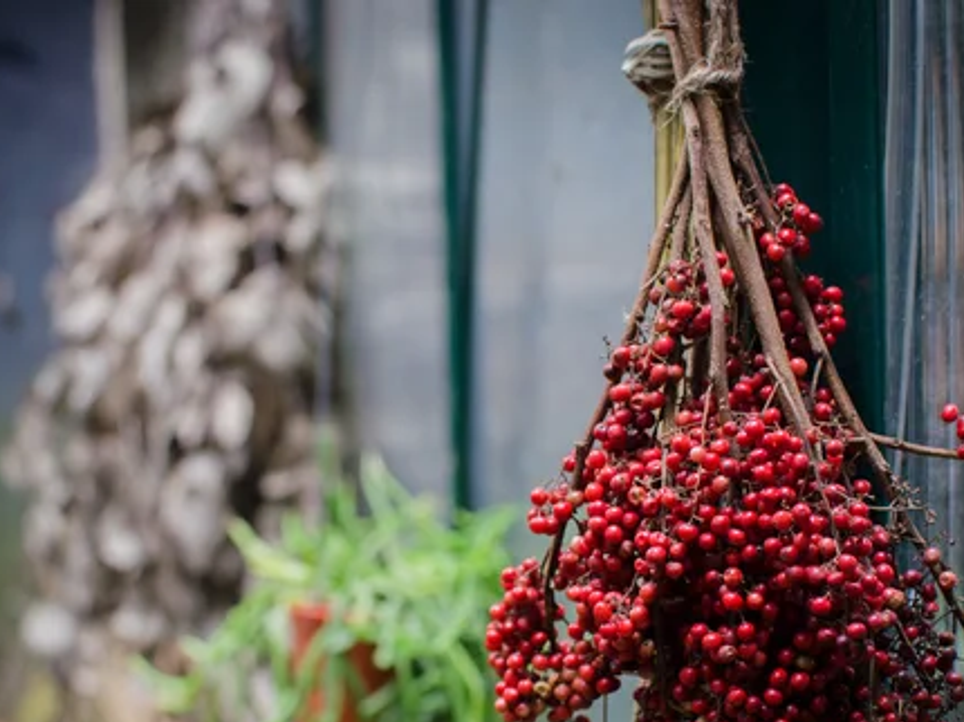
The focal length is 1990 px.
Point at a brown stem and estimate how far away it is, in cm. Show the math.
Pixel: (604, 393)
Edges: (550, 635), (684, 160)
Size in the image = √((684 - 550)² + (635 - 160)²) = 494 px
Physical size ≈ 17.0 cm
Depth = focal length · physical size / size in the image = 1990 · 17.0 / 494 = 68.5 cm
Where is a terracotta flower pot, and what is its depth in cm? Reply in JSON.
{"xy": [350, 700], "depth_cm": 103.6}
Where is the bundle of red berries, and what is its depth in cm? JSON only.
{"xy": [740, 572], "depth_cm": 62.6}
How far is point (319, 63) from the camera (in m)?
1.264
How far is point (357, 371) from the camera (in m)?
1.261
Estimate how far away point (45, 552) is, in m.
1.293
